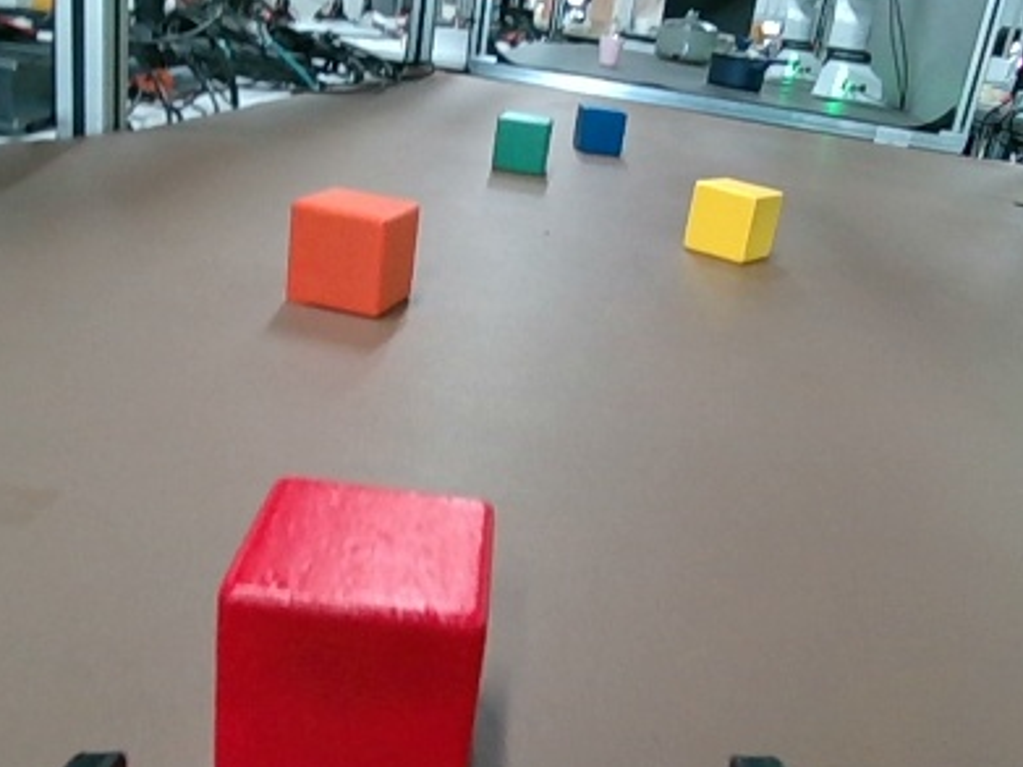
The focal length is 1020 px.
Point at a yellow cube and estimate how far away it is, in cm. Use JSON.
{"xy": [733, 215], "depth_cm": 71.8}
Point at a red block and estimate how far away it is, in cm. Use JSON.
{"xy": [357, 587], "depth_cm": 18.7}
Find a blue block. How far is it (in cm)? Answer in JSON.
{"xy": [600, 129], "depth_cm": 117.4}
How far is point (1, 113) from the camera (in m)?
0.816
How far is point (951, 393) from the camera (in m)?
0.502
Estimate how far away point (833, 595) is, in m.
0.302
